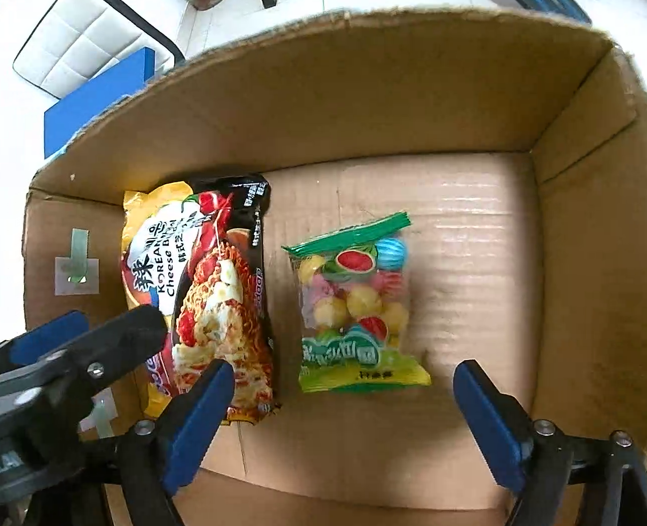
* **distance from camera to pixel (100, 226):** 22 centimetres
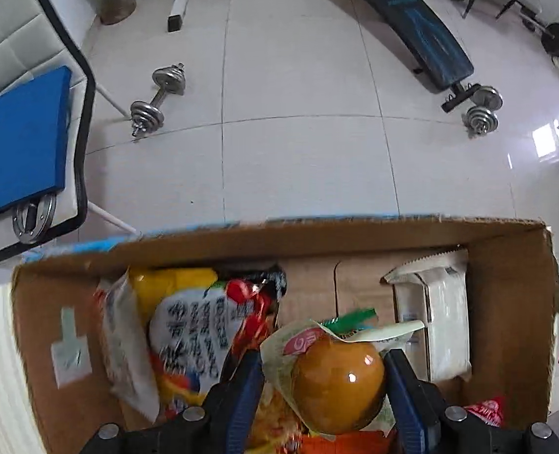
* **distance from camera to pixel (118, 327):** 16 centimetres
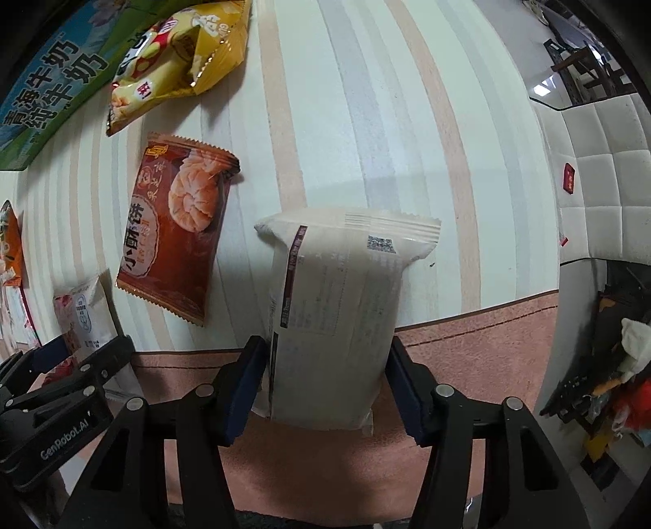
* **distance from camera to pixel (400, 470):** 14 centimetres
